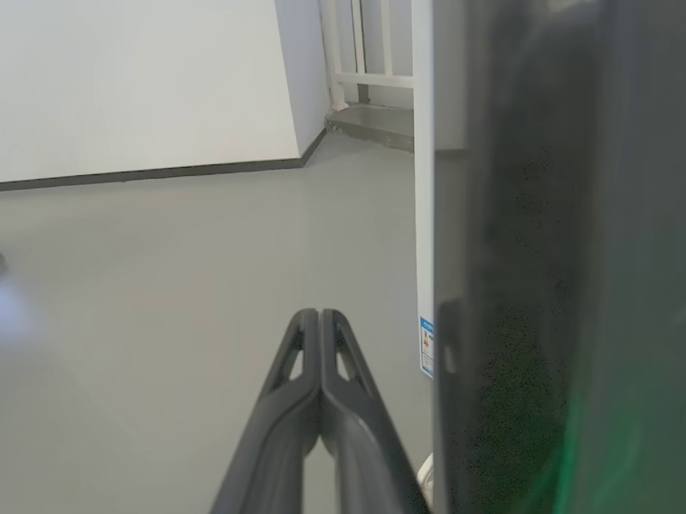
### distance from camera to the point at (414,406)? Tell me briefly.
Around 64.8 cm.

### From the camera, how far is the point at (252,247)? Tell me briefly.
I'd say 110.1 cm.

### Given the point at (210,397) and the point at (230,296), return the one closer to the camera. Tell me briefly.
Going with the point at (210,397).

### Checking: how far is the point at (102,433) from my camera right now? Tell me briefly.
60.9 cm from the camera.

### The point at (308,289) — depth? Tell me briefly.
Estimated at 92.2 cm.

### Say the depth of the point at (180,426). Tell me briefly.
I'd say 62.1 cm.

